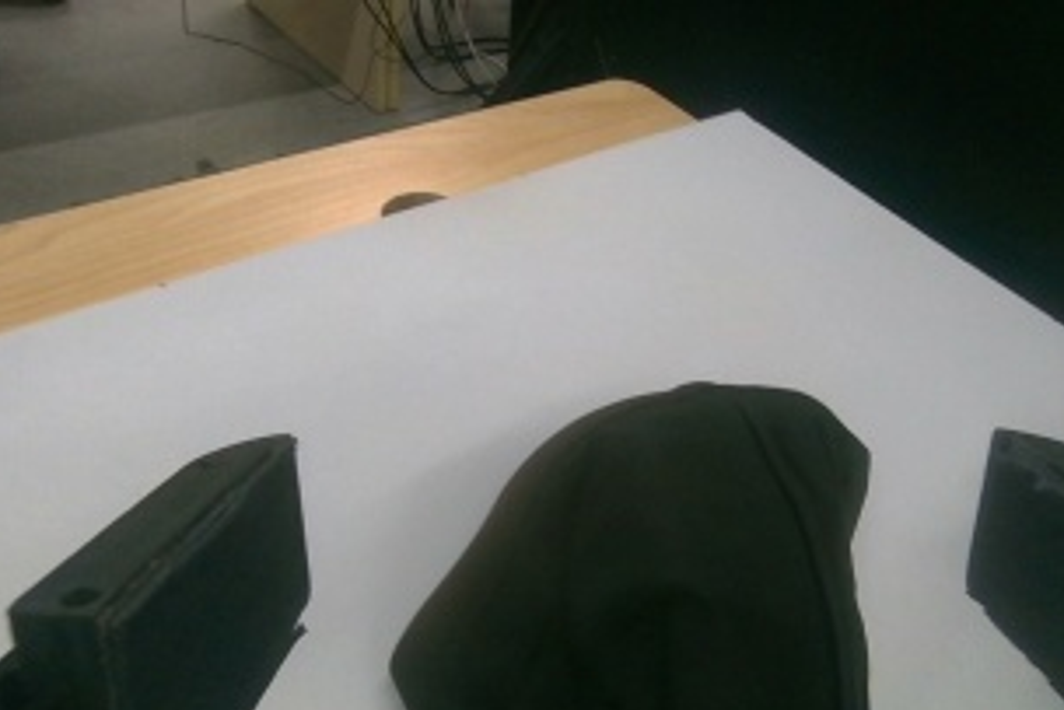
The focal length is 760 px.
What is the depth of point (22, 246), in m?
0.346
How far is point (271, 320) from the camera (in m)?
0.319
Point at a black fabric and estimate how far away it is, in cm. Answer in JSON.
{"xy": [631, 655], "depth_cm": 16.2}
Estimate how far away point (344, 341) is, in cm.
31.9
